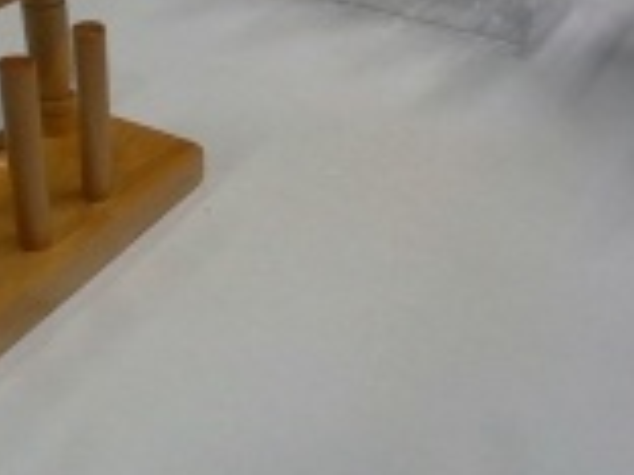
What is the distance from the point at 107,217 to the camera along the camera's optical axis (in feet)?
0.873

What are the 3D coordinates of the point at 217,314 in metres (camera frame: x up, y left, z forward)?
(-0.022, 0.029, 0.255)

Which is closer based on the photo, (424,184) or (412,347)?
(412,347)

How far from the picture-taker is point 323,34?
42.2cm

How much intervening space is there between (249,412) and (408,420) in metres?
0.040

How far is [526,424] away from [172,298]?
10.3 cm

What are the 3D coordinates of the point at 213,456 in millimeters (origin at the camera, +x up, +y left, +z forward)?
(-53, 25, 214)

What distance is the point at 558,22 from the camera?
1.472 ft

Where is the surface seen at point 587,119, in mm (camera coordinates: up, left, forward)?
(48, -108, 366)

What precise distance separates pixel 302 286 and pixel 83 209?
71 millimetres

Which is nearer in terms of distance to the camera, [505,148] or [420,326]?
[420,326]

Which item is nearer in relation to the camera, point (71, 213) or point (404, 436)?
point (404, 436)

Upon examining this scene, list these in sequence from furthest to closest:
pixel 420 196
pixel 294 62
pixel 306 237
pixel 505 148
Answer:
1. pixel 294 62
2. pixel 505 148
3. pixel 420 196
4. pixel 306 237

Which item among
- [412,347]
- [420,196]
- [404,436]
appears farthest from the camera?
[420,196]

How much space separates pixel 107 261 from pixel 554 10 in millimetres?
295

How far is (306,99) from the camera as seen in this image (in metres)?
0.367

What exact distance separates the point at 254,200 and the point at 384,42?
0.148m

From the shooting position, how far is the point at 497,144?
13.60 inches

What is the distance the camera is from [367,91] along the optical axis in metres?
0.375

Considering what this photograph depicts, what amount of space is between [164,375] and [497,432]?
0.086m

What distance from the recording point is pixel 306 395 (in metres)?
0.233

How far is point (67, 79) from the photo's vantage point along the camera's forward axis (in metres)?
0.293

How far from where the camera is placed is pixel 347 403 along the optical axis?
232 millimetres
